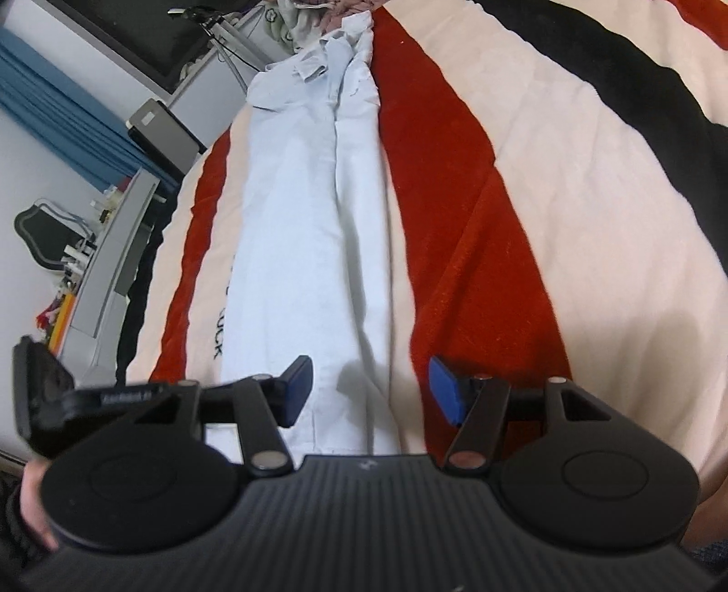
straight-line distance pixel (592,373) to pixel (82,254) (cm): 201.9
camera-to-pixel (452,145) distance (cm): 26.8
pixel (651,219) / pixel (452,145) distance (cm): 17.5
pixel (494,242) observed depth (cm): 20.6
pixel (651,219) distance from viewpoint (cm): 14.4
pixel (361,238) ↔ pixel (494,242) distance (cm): 10.5
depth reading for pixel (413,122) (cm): 30.3
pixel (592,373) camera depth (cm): 14.2
